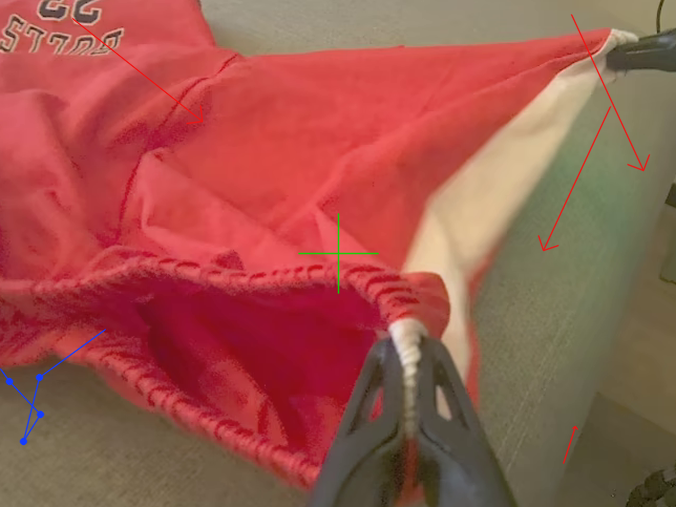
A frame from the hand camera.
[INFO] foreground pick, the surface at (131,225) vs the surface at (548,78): the surface at (131,225)
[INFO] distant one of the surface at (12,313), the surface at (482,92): the surface at (482,92)
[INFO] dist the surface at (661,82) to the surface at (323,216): 42.9 centimetres
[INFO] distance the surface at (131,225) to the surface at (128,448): 7.8 centimetres
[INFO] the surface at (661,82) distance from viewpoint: 45.3 centimetres
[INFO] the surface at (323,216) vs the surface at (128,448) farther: the surface at (323,216)
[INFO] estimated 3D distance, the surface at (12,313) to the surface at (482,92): 20.7 centimetres
